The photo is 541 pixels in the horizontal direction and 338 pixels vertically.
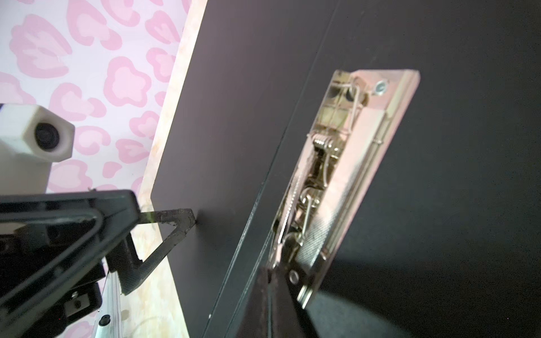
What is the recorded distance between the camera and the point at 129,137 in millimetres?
419

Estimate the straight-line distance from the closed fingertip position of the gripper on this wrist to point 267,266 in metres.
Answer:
0.005

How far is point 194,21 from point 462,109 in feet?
1.172

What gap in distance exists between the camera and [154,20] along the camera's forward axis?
15.08 inches

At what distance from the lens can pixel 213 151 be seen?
0.164 m

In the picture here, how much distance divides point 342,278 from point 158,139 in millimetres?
347

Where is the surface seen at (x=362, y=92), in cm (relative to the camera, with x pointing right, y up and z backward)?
(3.7, 2.9, -7.6)

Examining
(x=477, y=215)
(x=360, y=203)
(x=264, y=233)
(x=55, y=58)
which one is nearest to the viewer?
(x=477, y=215)

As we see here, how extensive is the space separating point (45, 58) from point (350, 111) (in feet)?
1.632

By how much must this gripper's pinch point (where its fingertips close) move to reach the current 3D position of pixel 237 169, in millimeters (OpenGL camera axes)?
(-21, 51, -40)

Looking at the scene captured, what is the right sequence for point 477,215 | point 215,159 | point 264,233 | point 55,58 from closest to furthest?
point 477,215
point 264,233
point 215,159
point 55,58

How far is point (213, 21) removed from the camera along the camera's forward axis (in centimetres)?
21.8

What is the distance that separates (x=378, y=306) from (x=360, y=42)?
0.094 m

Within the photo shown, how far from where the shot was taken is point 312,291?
78 mm

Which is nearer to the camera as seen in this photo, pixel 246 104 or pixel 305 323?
pixel 305 323

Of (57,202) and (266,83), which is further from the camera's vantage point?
(266,83)

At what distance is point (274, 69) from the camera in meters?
0.121

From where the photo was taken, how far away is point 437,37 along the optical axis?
2.46 inches

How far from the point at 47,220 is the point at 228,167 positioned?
0.092 m

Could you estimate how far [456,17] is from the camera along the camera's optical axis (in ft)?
0.197

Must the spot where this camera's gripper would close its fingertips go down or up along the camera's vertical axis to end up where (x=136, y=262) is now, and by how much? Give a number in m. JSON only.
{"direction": "down", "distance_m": 0.025}

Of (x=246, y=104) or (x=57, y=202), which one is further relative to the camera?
(x=246, y=104)

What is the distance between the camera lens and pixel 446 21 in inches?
2.42

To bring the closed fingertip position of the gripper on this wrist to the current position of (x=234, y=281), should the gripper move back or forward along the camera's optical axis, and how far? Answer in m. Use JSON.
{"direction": "forward", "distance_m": 0.020}

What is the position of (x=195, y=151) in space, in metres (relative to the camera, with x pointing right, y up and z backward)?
(-0.076, 0.018, -0.194)

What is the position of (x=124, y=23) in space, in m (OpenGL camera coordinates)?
(-0.274, 0.261, -0.359)

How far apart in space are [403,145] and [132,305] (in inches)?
13.99
